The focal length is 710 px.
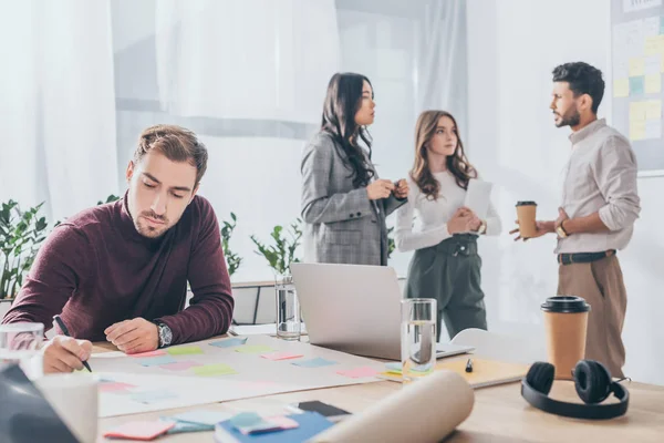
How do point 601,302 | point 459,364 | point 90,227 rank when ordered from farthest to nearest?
point 601,302 → point 90,227 → point 459,364

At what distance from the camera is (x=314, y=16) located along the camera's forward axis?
13.4ft

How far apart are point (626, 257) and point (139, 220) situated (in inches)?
102

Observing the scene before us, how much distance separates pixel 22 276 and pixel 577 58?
298 cm

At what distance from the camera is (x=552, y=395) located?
1118mm

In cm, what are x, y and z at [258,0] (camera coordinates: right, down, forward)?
(-40, -121, 389)

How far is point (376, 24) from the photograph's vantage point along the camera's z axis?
4.36m

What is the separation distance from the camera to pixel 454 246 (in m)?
3.11

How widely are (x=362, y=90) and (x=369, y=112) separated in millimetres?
96

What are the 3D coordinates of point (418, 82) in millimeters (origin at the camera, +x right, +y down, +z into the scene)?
(556, -889, 4547)

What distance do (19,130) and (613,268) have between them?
272 centimetres

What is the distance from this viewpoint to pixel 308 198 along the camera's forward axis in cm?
288

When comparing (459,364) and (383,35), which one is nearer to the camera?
(459,364)

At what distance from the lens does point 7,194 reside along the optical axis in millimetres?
3264

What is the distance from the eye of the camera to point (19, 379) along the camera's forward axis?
2.50ft

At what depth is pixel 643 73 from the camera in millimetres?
3406

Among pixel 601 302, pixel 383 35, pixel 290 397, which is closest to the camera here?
pixel 290 397

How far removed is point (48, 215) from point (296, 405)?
2656 mm

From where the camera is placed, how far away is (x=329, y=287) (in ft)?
4.97

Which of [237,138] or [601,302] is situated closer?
[601,302]

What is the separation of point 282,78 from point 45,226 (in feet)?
5.10

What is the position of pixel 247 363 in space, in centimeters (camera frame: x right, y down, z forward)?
(-17, 28, 141)

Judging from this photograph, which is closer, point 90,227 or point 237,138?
point 90,227
